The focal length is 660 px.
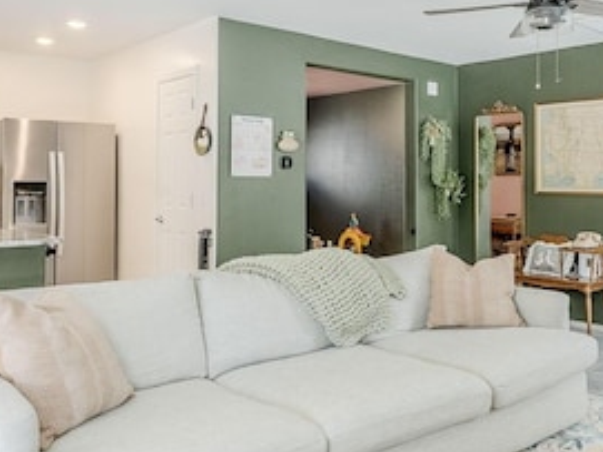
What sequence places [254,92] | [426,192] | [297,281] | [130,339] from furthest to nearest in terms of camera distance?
1. [426,192]
2. [254,92]
3. [297,281]
4. [130,339]

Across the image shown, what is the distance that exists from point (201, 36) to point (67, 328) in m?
3.15

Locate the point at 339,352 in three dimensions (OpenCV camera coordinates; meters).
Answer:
(0.18, 0.56, 3.01)

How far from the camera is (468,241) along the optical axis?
6.43 metres

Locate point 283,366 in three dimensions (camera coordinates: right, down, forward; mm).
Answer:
(-59, 576, 2818)

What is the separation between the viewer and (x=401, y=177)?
6.46 m

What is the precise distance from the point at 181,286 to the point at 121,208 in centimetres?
337

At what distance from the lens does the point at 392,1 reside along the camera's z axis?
4230 mm

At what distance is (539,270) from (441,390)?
10.0 feet

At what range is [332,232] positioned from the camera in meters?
7.94

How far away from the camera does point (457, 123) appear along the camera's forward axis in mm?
6493

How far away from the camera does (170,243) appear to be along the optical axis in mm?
5375

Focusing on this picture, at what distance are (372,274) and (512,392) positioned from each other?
36.5 inches

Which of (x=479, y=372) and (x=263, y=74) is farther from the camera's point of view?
(x=263, y=74)

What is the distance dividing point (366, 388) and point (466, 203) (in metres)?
4.25

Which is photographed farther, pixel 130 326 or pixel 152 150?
pixel 152 150

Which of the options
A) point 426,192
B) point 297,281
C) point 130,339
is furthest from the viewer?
point 426,192

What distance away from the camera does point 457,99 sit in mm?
6490

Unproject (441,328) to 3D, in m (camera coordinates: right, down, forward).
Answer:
(0.74, 0.53, 3.42)

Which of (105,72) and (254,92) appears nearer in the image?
(254,92)

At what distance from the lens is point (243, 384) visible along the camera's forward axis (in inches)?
104

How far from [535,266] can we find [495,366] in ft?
8.93

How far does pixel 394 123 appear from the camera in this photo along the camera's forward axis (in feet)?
21.5
